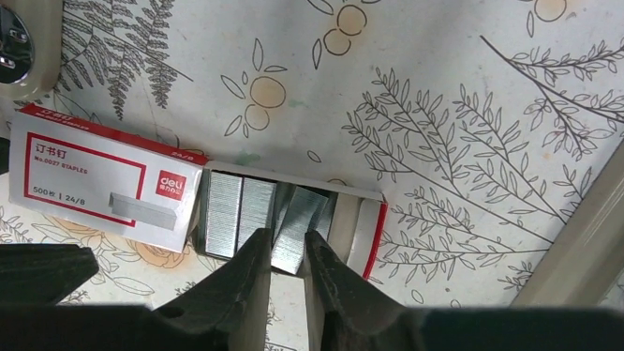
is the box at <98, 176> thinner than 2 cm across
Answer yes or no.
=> no
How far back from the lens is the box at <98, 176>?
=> I'd estimate 14.8 cm.
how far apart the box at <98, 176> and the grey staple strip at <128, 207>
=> Roughly 1.6 cm.
